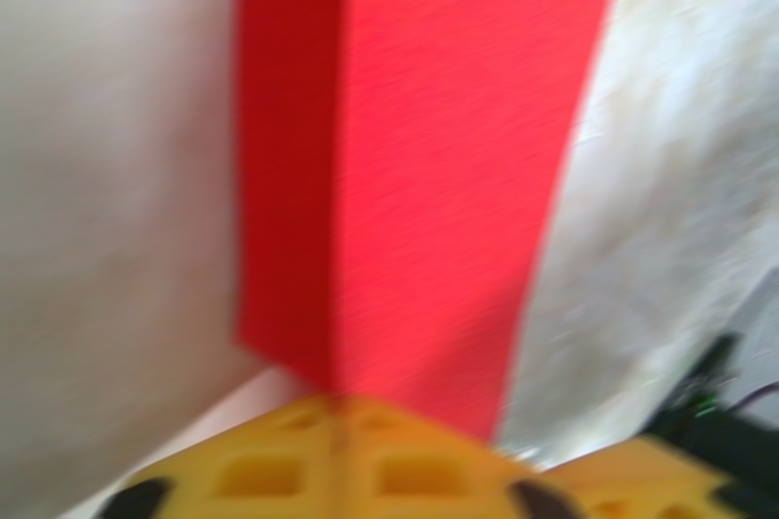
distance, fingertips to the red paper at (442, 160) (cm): 5
